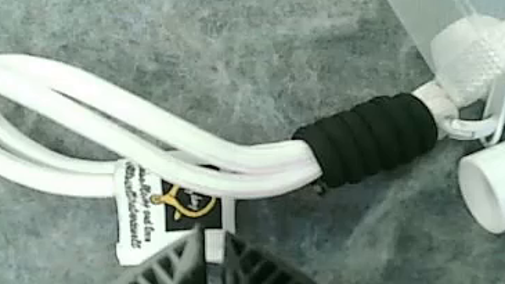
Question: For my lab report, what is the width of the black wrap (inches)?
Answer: 0.7 in.

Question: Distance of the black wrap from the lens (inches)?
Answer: 6.1 in.

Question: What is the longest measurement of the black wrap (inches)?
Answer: 1.2 in.

